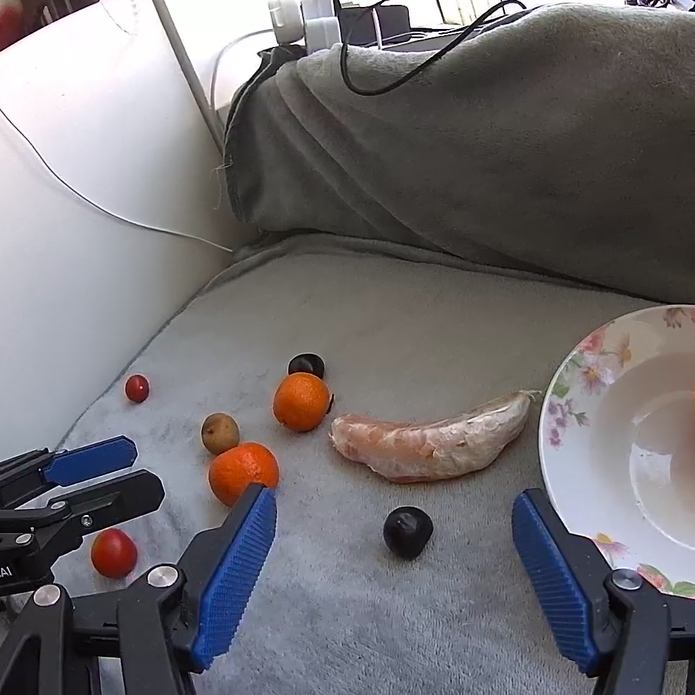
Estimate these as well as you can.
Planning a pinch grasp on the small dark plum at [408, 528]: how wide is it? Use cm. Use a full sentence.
The small dark plum at [408, 528] is approximately 2.2 centimeters in width.
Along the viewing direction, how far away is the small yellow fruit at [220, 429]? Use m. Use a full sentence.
The distance from the camera to the small yellow fruit at [220, 429] is 0.258 meters.
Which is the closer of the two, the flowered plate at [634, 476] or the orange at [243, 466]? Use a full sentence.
Out of the flowered plate at [634, 476] and the orange at [243, 466], closest to the camera is the flowered plate.
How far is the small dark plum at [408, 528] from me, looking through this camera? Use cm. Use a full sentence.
The small dark plum at [408, 528] appears at a camera distance of 17.8 centimeters.
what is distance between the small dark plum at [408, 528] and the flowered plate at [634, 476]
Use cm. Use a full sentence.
The flowered plate at [634, 476] lies at a distance from the small dark plum at [408, 528] of about 10.8 centimeters.
